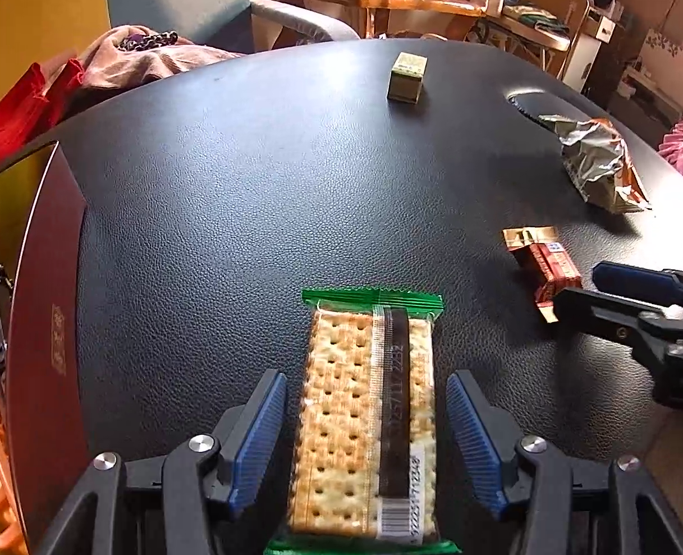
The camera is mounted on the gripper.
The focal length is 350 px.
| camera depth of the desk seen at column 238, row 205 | 20.0 cm. |
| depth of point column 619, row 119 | 159.3 cm. |
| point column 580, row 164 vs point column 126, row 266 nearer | Point column 126, row 266. |
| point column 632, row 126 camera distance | 153.5 cm. |
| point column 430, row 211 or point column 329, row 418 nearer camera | Point column 329, row 418. |
